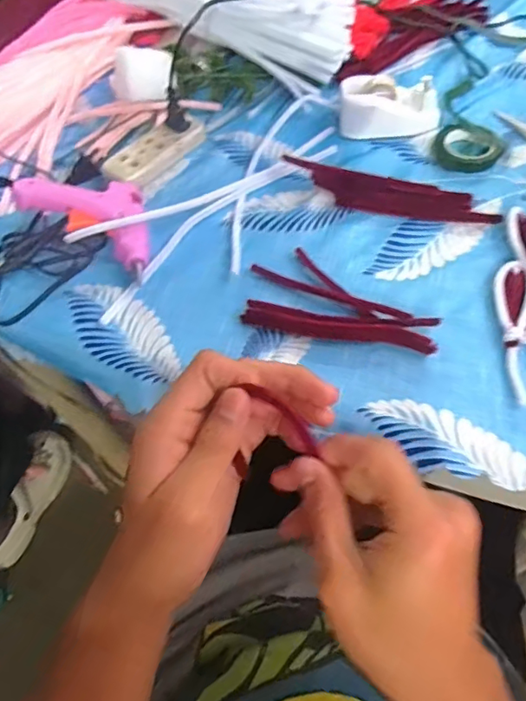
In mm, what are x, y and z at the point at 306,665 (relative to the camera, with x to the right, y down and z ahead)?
(34, 232, 417)

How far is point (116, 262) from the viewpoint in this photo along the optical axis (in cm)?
45.5

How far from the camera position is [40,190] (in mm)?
454

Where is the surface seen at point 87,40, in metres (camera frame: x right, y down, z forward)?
(-0.199, -0.353, 0.581)

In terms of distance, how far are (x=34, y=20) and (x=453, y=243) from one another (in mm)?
522

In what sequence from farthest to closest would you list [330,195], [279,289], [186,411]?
[330,195] → [279,289] → [186,411]

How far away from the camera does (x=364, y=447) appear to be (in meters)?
0.270

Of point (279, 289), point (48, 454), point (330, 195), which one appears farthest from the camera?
point (48, 454)

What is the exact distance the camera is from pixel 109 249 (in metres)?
0.467

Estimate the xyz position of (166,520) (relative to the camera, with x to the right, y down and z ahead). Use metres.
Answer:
(-0.044, 0.077, 0.257)

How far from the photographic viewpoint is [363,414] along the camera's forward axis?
37.1cm

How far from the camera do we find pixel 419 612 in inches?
9.55

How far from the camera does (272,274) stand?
44.4 cm

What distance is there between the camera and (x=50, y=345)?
1.460 ft

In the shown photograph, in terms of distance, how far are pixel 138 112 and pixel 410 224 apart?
0.322 metres

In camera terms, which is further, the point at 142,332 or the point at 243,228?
the point at 243,228

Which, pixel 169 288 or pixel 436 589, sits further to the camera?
pixel 169 288

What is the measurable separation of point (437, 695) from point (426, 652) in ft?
0.072

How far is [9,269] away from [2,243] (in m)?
0.043

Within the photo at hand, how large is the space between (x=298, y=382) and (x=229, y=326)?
146 mm

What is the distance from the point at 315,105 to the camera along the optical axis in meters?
0.553

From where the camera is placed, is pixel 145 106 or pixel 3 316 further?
pixel 145 106

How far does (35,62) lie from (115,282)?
30.0cm
